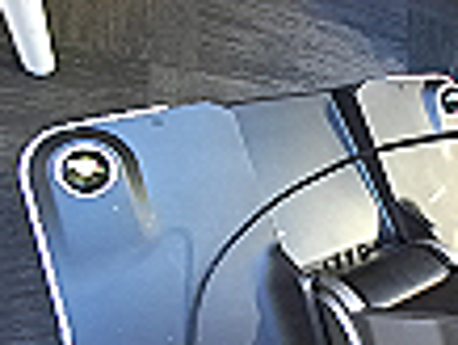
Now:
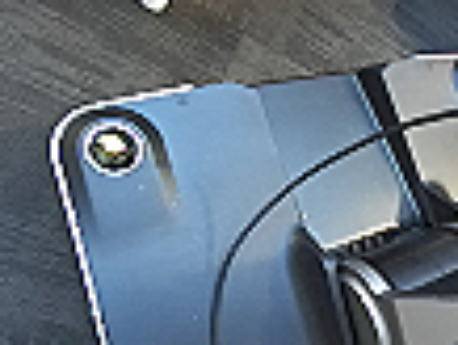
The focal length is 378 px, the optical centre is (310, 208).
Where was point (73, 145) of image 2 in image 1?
moved
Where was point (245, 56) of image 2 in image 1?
[161, 87]
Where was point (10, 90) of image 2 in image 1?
out of view
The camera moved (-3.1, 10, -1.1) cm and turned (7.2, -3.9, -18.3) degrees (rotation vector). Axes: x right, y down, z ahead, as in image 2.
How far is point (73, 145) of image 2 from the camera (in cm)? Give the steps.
Same point in image 1: it moved, so can't triangulate
Estimated depth ≈ 37.7 cm
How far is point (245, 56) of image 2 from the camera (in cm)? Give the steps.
Same point in image 1: (161, 87)
Lens distortion: small
Corrected for the turn = (161, 87) rotated by (-7.2, 3.9, 18.3) degrees = (230, 105)
Disparity in y = 105 - 56 = 49 px
Pixels from centre = 105 - 208 = -103 px
Depth = (focal length * move down - pixels from centre * move ahead) / disparity = (378 * 10 - (-103) * (-1.1)) / 49 = (3780 - 113.3) / 49 = 3666.7 / 49 = 74.8 cm
